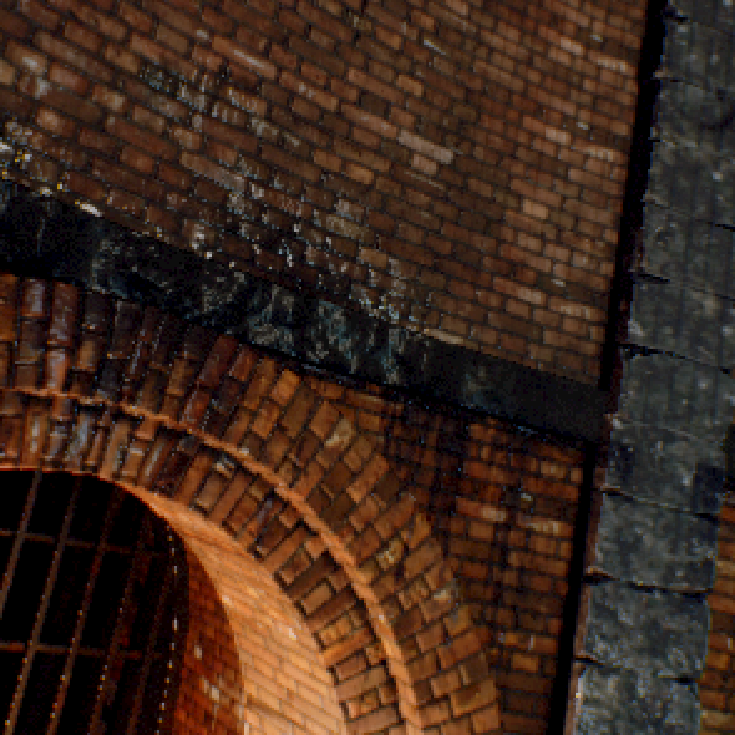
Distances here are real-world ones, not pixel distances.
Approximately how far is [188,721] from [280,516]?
3302 millimetres

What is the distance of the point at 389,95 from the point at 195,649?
4.34 m

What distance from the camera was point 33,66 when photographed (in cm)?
274

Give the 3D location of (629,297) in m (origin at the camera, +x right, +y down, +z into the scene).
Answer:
(1.34, -0.39, 4.26)

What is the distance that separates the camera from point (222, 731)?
5693 millimetres

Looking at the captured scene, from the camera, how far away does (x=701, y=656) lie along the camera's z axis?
4201mm

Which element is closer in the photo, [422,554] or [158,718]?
[422,554]

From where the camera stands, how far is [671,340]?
4.29 meters

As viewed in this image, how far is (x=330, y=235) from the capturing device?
3.65 metres

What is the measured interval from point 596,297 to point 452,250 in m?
0.90

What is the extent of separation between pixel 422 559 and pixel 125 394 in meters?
1.56

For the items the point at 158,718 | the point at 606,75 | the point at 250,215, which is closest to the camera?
the point at 250,215

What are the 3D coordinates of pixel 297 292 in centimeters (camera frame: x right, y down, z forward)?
(-31, -34, 343)

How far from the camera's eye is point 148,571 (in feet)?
22.3

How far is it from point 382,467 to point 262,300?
922 millimetres

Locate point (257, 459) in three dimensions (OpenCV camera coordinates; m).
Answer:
(-0.46, 0.36, 3.31)

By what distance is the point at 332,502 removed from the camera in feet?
11.5

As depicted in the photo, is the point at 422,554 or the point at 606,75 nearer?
the point at 422,554

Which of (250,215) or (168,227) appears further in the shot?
(250,215)

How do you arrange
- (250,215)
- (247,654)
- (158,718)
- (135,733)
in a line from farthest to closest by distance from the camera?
(135,733) → (158,718) → (247,654) → (250,215)

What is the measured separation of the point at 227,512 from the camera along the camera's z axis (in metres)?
3.39

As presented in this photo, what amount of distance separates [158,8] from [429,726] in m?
3.29

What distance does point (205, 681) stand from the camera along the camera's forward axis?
5955 mm
